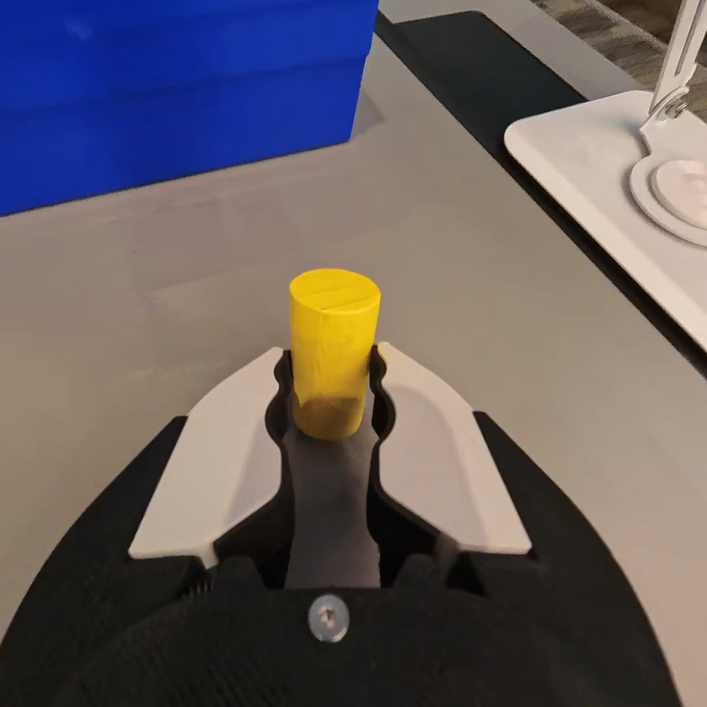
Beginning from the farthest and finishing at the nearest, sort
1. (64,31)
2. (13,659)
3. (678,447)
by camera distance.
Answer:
(678,447) > (64,31) > (13,659)

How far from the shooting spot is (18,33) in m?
0.14

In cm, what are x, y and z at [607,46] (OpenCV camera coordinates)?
(131.6, -159.4, 203.7)

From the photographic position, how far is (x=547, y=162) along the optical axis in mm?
259

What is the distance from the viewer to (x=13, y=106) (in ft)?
0.51

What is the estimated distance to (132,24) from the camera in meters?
0.15

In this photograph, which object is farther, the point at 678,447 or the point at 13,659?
the point at 678,447

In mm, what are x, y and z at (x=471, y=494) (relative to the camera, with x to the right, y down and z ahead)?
(24, 29, 72)

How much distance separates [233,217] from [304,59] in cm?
8.9

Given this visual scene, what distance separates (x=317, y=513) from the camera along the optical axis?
0.14 m

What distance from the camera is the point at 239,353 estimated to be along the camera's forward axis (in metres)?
0.17

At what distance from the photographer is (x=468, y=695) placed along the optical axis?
4.2cm

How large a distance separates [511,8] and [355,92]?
0.28 metres

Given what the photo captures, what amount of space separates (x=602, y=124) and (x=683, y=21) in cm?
7.2

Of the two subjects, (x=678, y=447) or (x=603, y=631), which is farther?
(x=678, y=447)

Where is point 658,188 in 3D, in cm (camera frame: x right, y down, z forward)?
(19.2, -10.3, 24.4)

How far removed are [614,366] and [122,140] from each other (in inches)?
11.14

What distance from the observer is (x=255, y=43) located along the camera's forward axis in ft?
0.58

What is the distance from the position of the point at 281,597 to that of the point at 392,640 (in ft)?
0.05

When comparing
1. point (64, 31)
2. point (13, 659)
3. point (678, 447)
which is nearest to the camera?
point (13, 659)

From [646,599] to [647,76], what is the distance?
2.64 meters

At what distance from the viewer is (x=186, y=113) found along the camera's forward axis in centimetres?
19.1
